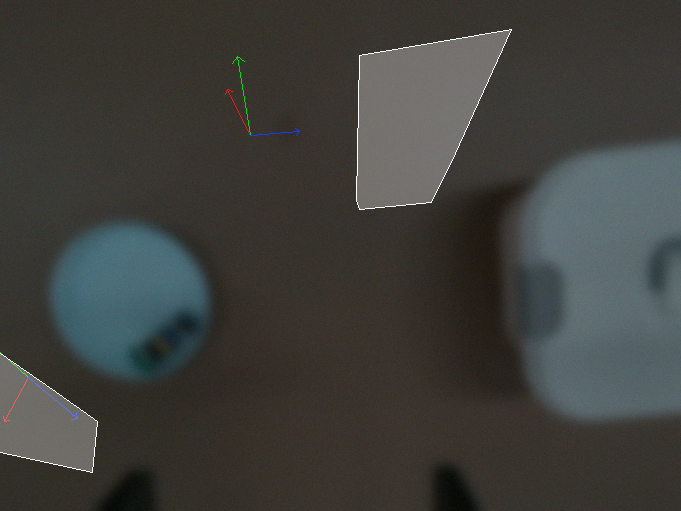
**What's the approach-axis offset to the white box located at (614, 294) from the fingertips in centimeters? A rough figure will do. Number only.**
25

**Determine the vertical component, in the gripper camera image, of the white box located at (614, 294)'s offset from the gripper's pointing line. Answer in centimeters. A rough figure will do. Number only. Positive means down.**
-4

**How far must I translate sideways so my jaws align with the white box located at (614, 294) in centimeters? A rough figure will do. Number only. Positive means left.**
-26

